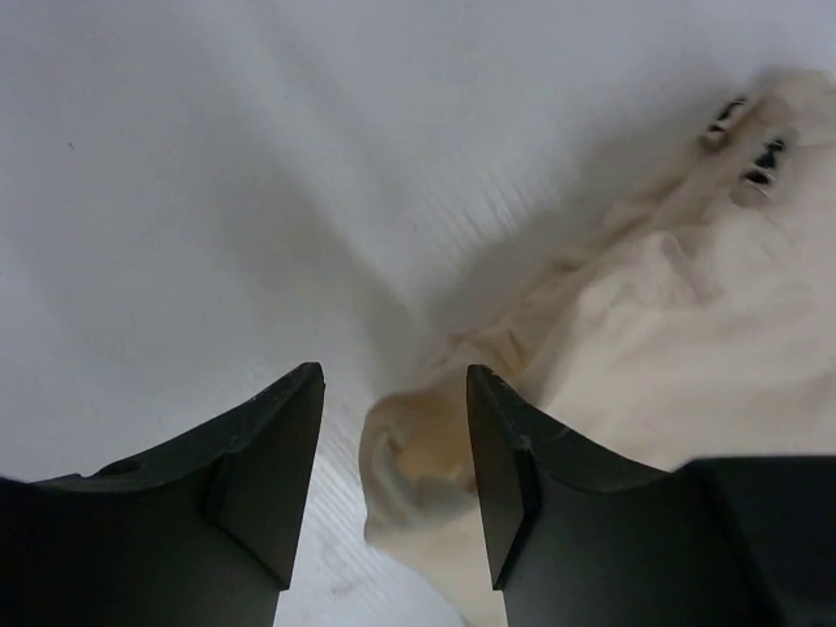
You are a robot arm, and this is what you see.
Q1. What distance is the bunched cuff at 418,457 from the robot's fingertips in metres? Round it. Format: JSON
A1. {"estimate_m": 0.03}

